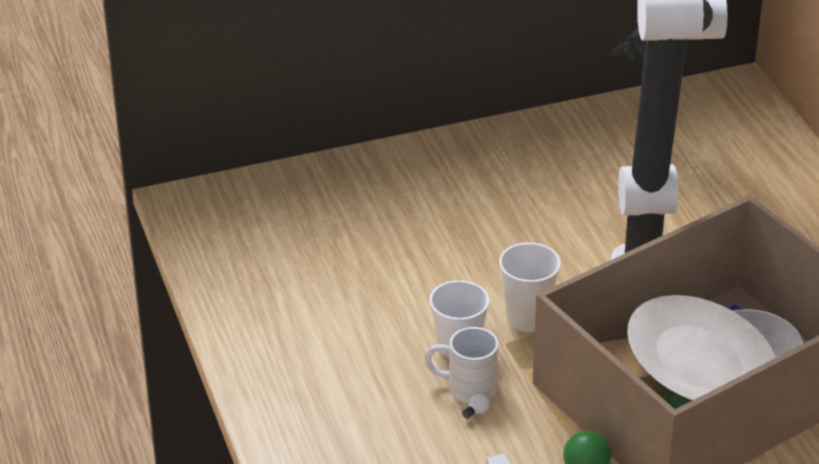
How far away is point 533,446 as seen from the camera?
2.963 m

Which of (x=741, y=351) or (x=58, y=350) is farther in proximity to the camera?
(x=58, y=350)

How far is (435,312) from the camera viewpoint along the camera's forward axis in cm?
305.6

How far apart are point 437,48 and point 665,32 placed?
0.666 metres

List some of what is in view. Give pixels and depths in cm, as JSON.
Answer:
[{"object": "cup", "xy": [526, 280], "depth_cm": 307.4}, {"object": "mug", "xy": [469, 362], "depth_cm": 298.2}]

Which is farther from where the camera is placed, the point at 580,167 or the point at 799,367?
the point at 580,167

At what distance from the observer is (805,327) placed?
3121 mm

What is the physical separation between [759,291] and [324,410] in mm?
696

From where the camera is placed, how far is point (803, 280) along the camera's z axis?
3085mm

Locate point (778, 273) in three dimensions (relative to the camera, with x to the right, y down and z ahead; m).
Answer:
(0.551, 0.061, 3.128)

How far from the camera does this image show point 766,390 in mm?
2865

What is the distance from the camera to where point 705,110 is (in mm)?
3596

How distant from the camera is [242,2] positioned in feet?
10.772

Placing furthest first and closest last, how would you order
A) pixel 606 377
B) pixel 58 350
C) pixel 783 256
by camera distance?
1. pixel 58 350
2. pixel 783 256
3. pixel 606 377

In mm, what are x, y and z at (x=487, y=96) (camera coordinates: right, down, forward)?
(132, -230, 3557)

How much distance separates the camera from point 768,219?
10.177 ft

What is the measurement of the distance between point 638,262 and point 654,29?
368 mm

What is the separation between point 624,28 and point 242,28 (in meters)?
0.678
